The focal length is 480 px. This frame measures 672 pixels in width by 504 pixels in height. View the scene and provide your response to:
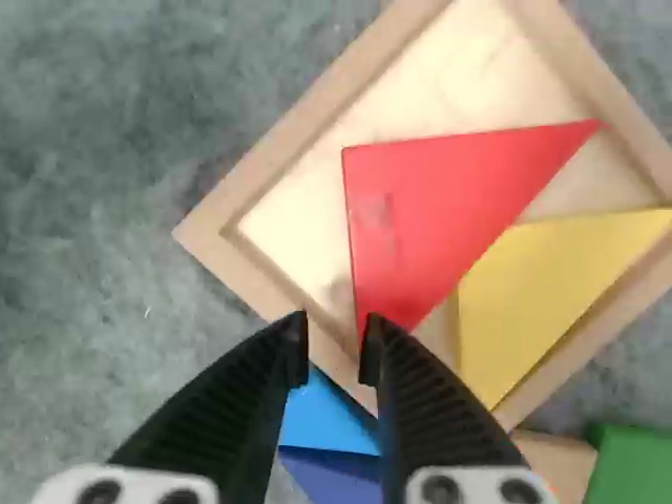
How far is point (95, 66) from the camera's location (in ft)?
0.451

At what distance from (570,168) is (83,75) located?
148 mm

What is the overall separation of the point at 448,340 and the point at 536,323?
0.092 feet

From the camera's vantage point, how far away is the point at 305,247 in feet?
0.486

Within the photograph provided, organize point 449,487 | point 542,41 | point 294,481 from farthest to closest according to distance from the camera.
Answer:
point 294,481 > point 542,41 > point 449,487

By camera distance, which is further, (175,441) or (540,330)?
(540,330)

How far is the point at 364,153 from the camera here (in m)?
0.141

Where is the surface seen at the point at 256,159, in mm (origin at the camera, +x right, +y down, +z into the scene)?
(-22, -26, 140)

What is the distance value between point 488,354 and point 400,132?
0.076 metres

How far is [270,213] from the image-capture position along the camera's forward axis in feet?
0.479

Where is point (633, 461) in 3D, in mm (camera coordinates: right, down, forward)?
(104, 74, 163)

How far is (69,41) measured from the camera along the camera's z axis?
0.446 feet

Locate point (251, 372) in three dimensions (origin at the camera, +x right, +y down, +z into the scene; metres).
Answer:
(-0.017, 0.027, 0.102)

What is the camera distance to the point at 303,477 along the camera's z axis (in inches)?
6.09

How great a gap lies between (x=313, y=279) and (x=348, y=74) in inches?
2.45

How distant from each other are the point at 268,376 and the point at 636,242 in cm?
12.2

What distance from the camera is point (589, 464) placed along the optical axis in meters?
0.163

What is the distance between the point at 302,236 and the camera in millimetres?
148

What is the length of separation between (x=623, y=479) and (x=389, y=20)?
6.68 inches

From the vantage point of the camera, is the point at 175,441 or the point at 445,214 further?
the point at 445,214

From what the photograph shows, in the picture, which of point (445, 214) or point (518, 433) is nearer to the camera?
point (445, 214)

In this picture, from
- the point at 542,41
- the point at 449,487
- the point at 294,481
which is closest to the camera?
the point at 449,487

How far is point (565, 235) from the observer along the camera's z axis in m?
0.148
